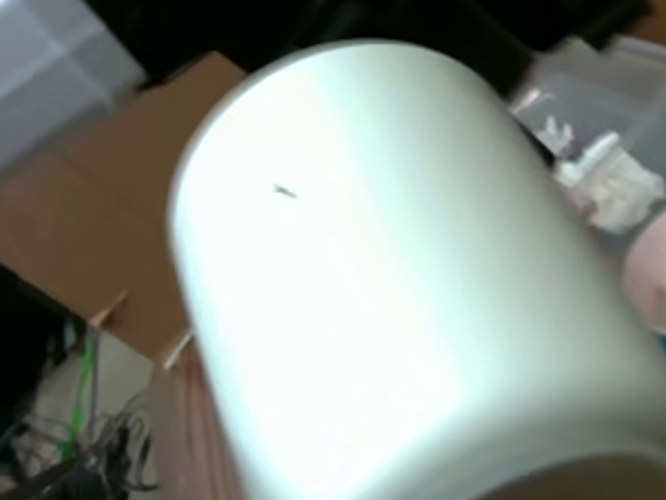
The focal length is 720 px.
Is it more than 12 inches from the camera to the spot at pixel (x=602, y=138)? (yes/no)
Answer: Yes.
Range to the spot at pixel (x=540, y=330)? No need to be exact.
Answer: Roughly 3 inches.
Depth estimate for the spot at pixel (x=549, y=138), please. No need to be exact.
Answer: Roughly 28 inches.
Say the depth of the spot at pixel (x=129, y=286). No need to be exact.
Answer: Roughly 38 inches.
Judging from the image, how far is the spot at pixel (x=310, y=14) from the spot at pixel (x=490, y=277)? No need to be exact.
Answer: Roughly 7 inches.
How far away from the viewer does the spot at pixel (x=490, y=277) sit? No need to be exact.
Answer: Roughly 4 inches.
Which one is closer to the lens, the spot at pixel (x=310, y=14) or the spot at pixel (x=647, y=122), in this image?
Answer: The spot at pixel (x=310, y=14).
